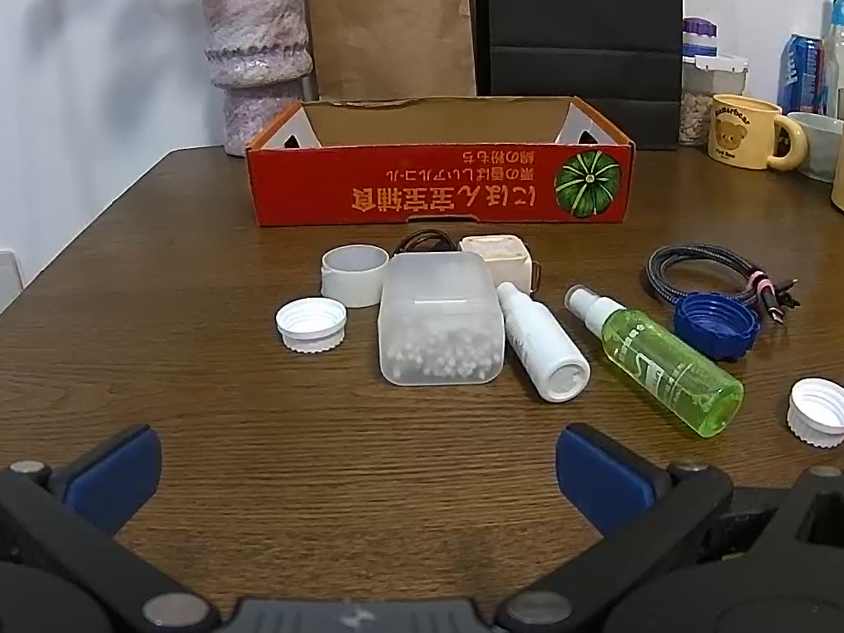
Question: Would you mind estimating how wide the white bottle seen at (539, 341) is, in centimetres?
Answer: 2.8 centimetres.

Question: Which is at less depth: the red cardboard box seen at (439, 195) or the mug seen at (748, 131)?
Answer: The red cardboard box.

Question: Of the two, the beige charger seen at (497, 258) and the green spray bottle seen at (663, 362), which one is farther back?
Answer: The beige charger.

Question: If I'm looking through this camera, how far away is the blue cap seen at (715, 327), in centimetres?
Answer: 33.6 centimetres.

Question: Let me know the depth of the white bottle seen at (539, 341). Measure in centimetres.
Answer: 31.4 centimetres.

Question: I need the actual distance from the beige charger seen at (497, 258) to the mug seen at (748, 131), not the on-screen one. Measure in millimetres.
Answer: 493 millimetres.

